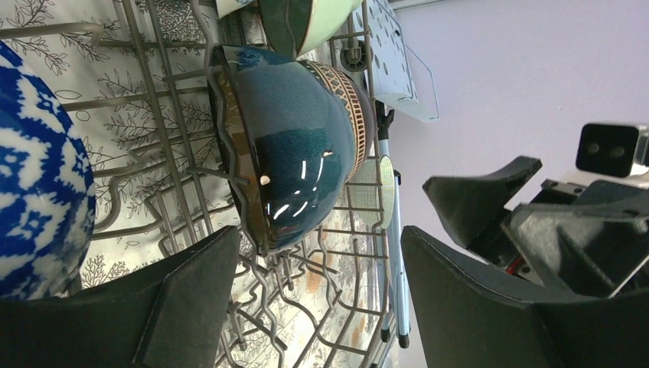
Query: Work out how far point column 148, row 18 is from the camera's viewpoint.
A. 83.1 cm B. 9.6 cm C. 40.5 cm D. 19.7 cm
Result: D. 19.7 cm
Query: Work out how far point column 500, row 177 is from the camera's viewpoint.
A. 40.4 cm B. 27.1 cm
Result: B. 27.1 cm
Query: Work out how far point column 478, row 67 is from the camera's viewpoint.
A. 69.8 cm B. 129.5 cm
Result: A. 69.8 cm
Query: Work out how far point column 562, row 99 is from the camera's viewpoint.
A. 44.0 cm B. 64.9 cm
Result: B. 64.9 cm
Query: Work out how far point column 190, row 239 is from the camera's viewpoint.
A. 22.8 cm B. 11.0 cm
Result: A. 22.8 cm
